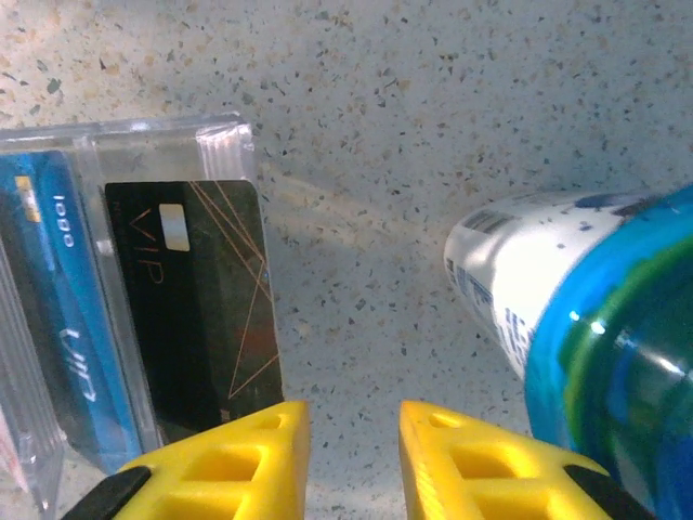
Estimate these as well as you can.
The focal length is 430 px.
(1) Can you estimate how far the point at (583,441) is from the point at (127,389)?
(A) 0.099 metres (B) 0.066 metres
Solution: A
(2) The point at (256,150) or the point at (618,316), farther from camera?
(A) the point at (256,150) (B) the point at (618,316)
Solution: A
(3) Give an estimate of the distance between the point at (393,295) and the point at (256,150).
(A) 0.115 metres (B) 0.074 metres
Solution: B
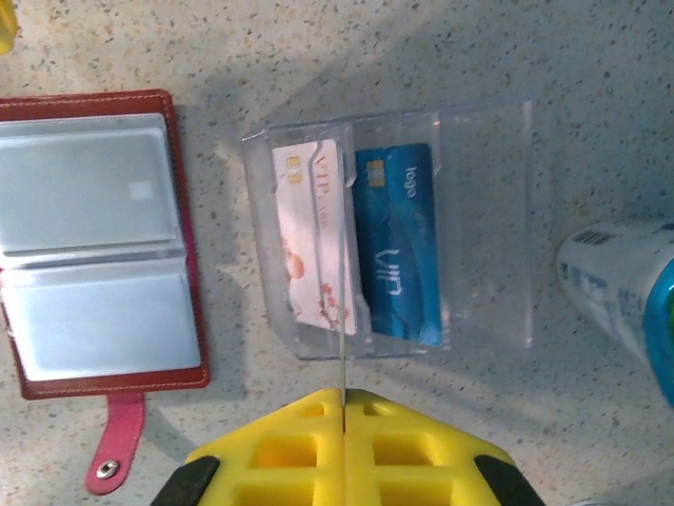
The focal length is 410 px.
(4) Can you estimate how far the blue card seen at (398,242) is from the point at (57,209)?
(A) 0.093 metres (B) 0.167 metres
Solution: B
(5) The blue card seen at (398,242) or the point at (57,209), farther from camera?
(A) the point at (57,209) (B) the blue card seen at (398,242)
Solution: A
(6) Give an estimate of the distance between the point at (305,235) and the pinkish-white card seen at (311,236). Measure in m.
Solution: 0.003 metres
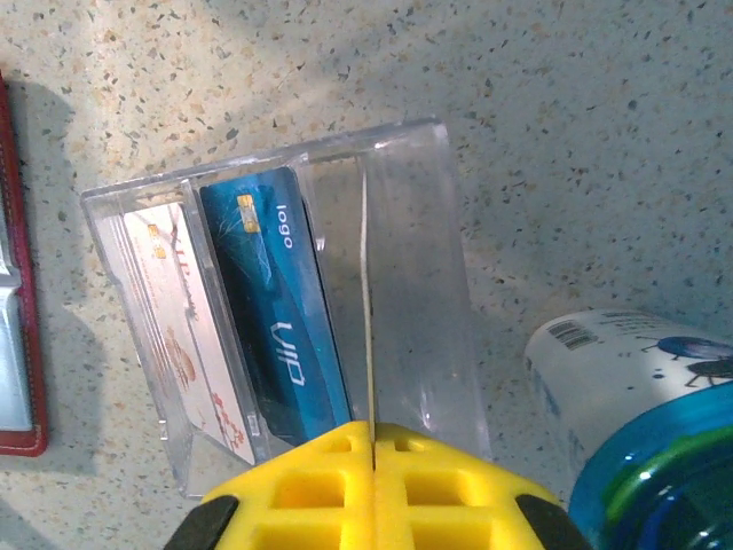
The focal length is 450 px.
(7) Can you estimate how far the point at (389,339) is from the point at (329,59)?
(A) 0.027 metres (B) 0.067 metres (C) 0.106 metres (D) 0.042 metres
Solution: C
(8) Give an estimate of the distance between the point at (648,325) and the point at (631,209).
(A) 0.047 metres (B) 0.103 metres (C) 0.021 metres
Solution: A
